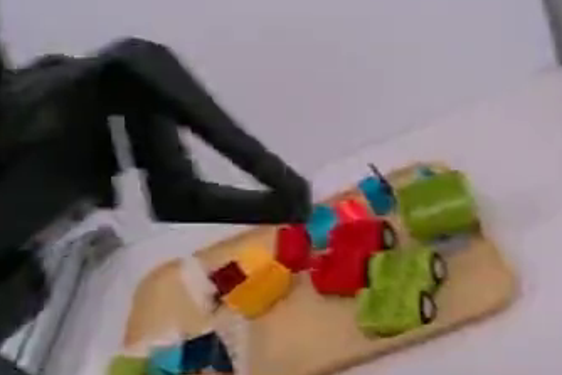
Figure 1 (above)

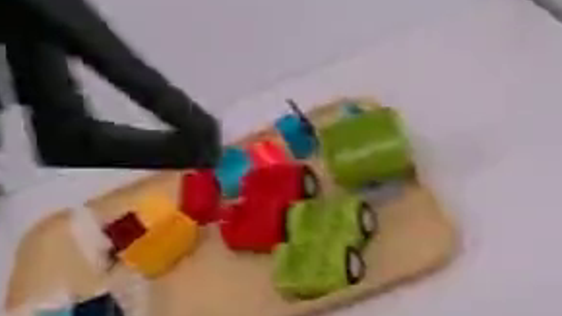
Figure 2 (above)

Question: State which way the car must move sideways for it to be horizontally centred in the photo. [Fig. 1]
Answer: left

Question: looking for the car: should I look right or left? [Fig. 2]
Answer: right

